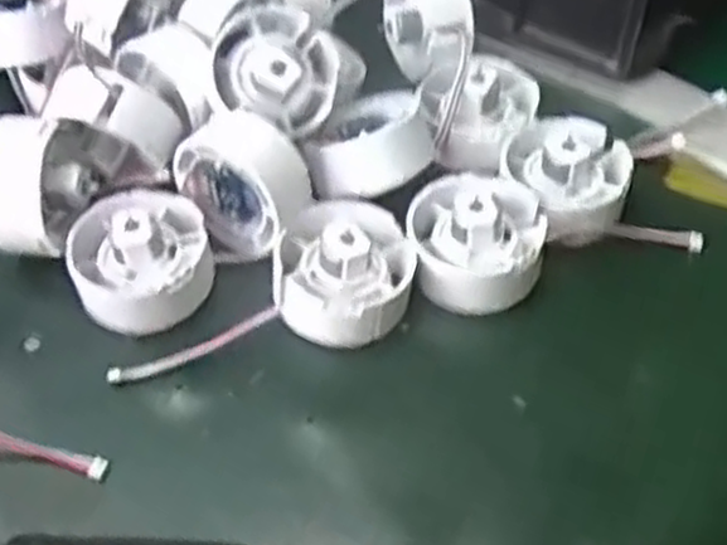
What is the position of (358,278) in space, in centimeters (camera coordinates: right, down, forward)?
(-0.2, 0.2, 37.4)

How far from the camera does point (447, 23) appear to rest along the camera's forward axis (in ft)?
1.50

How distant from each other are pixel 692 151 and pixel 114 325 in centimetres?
26.7

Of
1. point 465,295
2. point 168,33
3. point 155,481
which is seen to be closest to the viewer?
point 155,481

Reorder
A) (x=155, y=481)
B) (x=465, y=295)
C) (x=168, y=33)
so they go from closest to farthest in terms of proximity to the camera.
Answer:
(x=155, y=481) → (x=465, y=295) → (x=168, y=33)

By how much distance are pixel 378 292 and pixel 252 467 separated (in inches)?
3.18

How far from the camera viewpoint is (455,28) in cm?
44.7

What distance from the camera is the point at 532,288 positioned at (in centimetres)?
39.3

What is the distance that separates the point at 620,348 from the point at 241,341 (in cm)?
14.5

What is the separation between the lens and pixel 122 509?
1.109 ft

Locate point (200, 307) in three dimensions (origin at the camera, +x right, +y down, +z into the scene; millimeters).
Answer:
(-65, 14, 389)

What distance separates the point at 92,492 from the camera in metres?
0.34

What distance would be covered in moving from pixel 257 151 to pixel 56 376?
11.9cm

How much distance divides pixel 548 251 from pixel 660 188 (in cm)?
6.7

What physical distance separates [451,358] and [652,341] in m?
0.08

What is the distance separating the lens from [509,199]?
0.41 metres

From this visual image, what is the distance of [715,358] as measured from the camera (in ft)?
1.21

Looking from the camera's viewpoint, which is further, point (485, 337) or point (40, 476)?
point (485, 337)

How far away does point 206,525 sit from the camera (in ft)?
1.09

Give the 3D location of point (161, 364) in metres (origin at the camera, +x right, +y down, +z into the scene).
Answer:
(-0.076, 0.035, 0.366)

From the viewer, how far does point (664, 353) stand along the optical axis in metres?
0.37

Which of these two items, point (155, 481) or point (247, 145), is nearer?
point (155, 481)
